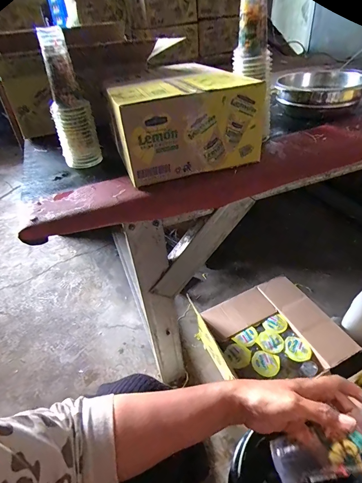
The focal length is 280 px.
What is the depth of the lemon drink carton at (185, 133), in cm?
52.3
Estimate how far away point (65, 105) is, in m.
0.50
